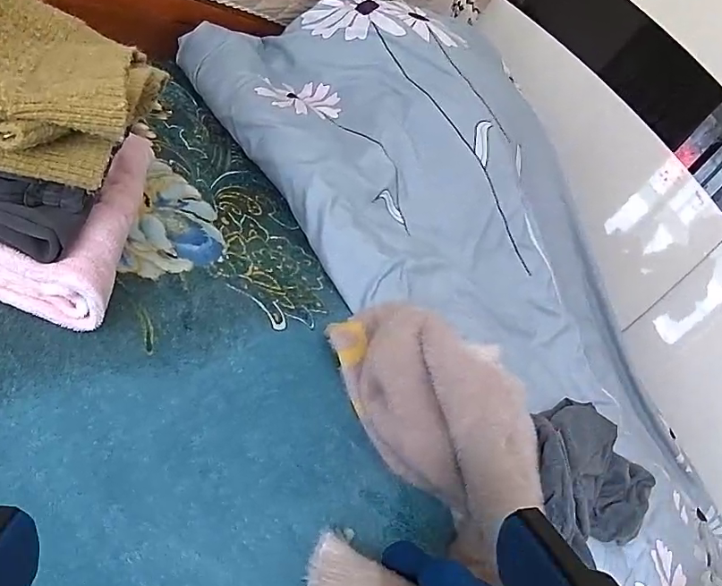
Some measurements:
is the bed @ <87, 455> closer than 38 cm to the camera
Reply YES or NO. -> YES.
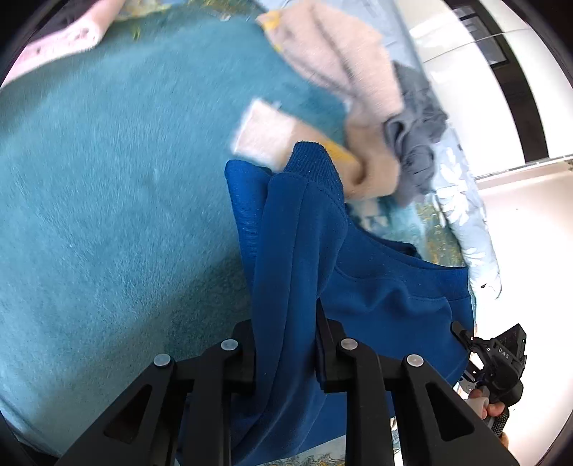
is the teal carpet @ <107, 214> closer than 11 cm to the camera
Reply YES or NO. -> NO.
